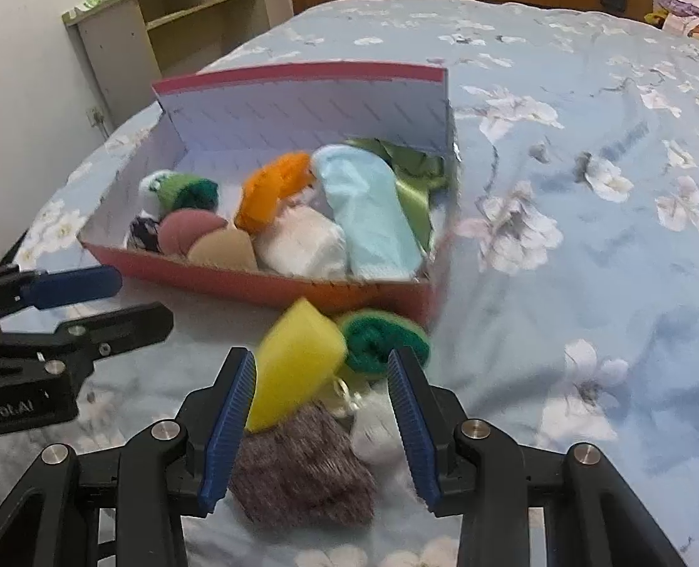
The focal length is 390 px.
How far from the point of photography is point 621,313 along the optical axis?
20.6cm

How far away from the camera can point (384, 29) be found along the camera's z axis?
2.284ft

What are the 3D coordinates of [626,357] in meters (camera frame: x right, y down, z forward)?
(0.166, 0.047, 0.184)

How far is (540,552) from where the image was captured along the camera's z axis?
13.8 centimetres

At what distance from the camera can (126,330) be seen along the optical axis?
0.449 ft

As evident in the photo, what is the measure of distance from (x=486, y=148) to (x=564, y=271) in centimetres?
14.0

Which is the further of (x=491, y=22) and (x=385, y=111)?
(x=491, y=22)

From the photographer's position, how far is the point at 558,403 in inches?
7.34

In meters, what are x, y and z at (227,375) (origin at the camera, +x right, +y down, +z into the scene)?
(-0.034, 0.026, 0.102)

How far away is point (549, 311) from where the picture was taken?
0.702 feet

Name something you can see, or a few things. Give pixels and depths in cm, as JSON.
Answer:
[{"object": "yellow sponge", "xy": [299, 363], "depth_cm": 15.7}]

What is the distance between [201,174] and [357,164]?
7.01 inches

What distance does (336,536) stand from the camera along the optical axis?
17.2cm

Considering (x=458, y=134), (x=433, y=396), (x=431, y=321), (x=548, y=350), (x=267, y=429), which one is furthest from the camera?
(x=458, y=134)

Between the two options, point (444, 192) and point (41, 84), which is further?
point (41, 84)

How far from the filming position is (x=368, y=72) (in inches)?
10.10

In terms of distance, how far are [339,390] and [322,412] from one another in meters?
0.020

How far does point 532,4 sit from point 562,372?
9.790 feet
